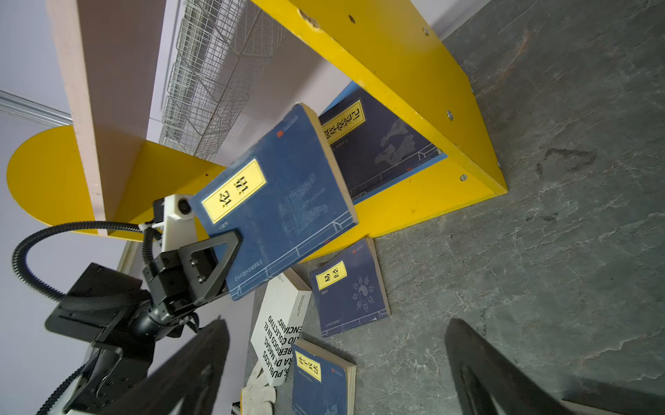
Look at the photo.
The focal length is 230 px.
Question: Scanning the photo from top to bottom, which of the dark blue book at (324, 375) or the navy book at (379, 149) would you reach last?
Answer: the dark blue book

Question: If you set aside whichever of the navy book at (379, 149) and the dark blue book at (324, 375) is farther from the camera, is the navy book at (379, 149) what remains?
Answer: yes

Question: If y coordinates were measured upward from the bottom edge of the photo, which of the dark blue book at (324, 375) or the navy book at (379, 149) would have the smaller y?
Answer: the dark blue book

